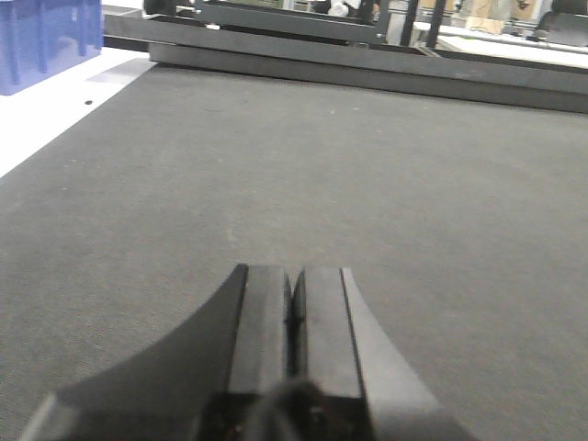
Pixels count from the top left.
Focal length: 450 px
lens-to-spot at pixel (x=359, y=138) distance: 28 inches
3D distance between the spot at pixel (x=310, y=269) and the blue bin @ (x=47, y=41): 36 inches
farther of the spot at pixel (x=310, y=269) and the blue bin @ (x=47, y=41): the blue bin @ (x=47, y=41)
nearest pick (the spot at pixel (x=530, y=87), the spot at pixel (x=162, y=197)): the spot at pixel (x=162, y=197)
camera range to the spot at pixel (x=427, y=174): 23 inches
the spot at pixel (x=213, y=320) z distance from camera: 3 inches
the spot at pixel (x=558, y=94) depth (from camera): 47 inches
